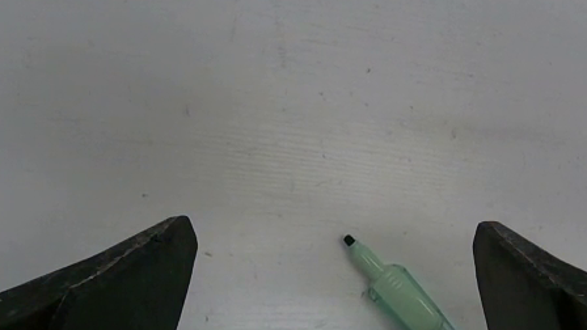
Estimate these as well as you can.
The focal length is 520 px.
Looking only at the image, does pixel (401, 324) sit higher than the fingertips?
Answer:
No.
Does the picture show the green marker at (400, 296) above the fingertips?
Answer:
No.
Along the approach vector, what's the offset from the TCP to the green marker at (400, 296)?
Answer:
About 2.2in.
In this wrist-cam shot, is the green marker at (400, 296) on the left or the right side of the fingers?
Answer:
Right.
